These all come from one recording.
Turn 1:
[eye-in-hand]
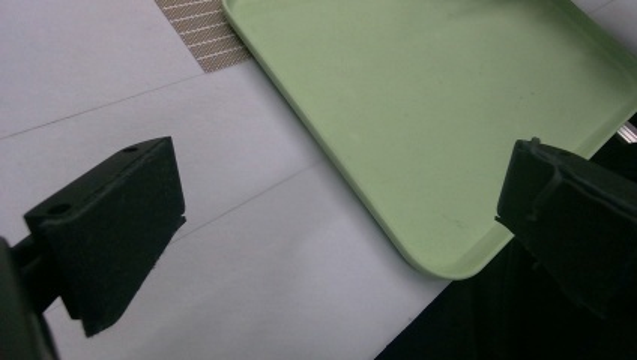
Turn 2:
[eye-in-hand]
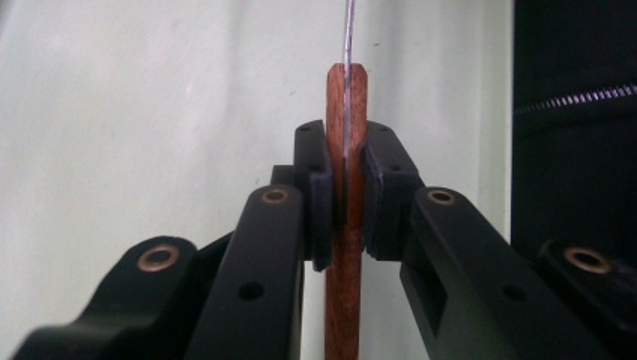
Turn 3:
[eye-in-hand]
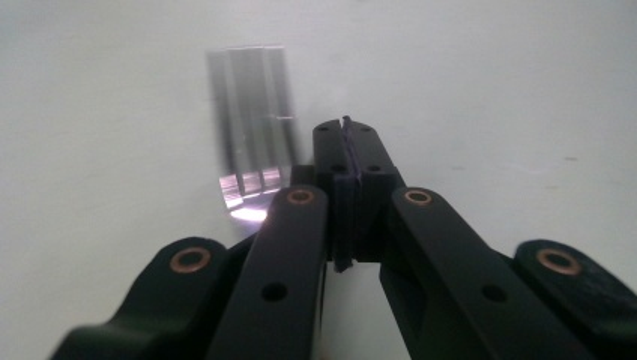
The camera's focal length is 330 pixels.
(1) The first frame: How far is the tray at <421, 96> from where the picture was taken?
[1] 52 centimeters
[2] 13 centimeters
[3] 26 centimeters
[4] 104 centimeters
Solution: [3] 26 centimeters
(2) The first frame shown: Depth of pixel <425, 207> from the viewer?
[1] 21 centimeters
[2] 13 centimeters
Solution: [1] 21 centimeters
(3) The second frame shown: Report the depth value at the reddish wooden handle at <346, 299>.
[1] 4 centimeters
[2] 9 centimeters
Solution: [2] 9 centimeters
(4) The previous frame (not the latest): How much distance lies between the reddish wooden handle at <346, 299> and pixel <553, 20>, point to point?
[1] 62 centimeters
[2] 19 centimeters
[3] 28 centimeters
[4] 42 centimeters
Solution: [2] 19 centimeters
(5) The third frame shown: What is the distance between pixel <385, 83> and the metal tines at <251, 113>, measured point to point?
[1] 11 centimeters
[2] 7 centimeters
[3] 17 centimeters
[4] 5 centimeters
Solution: [4] 5 centimeters
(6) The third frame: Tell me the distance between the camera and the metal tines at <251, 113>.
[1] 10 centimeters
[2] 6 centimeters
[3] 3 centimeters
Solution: [1] 10 centimeters
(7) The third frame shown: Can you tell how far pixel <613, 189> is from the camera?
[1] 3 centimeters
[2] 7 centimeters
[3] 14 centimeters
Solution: [3] 14 centimeters
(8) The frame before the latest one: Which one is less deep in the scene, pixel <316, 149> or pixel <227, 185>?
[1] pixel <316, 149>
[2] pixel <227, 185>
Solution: [1] pixel <316, 149>
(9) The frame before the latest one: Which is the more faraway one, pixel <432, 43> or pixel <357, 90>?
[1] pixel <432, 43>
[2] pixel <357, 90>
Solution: [1] pixel <432, 43>
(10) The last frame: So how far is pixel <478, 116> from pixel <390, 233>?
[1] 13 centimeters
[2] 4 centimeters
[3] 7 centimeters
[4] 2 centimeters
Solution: [3] 7 centimeters
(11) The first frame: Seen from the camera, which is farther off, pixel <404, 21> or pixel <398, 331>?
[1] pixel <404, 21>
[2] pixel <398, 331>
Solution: [1] pixel <404, 21>
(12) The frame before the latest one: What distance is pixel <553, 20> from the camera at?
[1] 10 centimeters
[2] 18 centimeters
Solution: [2] 18 centimeters
